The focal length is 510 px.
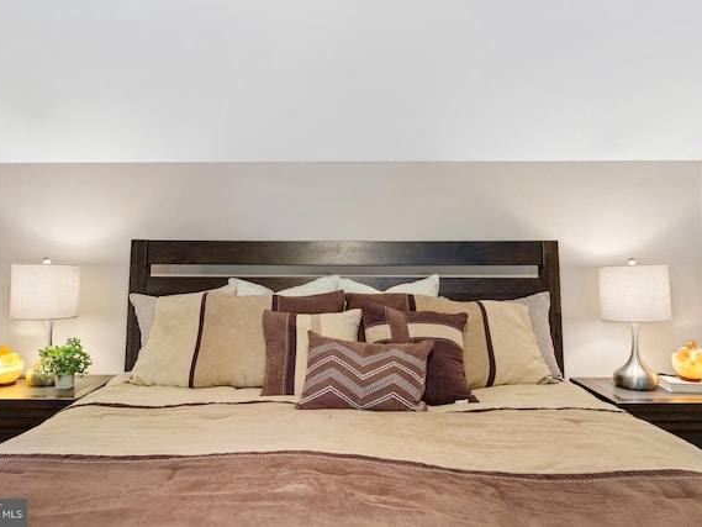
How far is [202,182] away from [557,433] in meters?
2.17

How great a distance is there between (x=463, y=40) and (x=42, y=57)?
1.92m

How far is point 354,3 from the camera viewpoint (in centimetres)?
215

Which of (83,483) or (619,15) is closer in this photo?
(83,483)

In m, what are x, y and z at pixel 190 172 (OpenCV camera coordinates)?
(-0.90, -0.51, 2.85)

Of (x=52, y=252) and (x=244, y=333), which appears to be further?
(x=52, y=252)

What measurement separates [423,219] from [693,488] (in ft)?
6.25

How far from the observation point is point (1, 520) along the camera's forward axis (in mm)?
983

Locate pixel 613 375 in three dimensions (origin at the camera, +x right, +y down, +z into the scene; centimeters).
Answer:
(128, 55, 255)

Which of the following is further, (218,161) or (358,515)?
(218,161)

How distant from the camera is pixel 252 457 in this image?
127 cm

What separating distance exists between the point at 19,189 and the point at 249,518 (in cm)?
265

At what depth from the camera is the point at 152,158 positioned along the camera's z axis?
2824 millimetres

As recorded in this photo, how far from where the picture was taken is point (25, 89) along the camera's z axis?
2.46m

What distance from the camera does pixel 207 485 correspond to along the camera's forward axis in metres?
1.10

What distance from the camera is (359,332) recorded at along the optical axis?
2.21m

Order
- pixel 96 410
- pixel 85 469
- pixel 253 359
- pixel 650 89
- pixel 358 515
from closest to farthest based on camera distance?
pixel 358 515, pixel 85 469, pixel 96 410, pixel 253 359, pixel 650 89

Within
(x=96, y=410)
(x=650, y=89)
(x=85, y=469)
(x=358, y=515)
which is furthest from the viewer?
(x=650, y=89)

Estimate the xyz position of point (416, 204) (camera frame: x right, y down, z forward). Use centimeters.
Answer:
(36, -33, 287)

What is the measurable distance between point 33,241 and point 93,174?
499 mm

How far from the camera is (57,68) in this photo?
238cm

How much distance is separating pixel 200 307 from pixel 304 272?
2.47ft

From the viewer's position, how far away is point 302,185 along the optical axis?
112 inches
